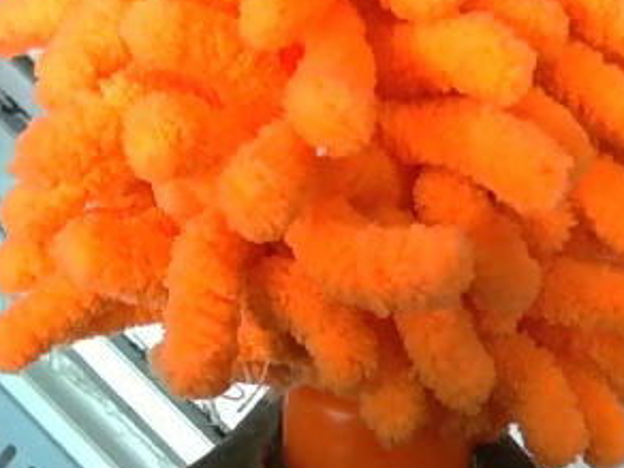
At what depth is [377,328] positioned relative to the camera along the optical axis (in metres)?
0.092

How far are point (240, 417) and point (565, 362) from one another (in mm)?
194

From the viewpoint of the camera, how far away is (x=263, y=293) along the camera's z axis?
9.0cm

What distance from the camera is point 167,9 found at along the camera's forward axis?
3.40 inches

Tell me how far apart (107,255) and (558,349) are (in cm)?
5.5

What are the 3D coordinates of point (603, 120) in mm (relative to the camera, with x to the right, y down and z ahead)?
(32, -12, 91)

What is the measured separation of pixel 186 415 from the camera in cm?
28.8

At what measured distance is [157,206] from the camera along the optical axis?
9.4cm

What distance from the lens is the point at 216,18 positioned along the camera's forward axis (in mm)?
88

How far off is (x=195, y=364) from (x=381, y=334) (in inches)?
0.82

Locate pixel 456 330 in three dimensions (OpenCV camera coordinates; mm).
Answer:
(15, 10, 88)

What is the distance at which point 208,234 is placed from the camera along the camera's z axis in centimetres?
8.8

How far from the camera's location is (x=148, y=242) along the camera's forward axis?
0.090 m

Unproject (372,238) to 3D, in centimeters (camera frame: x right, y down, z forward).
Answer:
(0.6, 0.0, 8.2)

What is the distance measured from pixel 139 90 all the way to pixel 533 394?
0.055m

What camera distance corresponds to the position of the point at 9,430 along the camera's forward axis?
0.306 meters
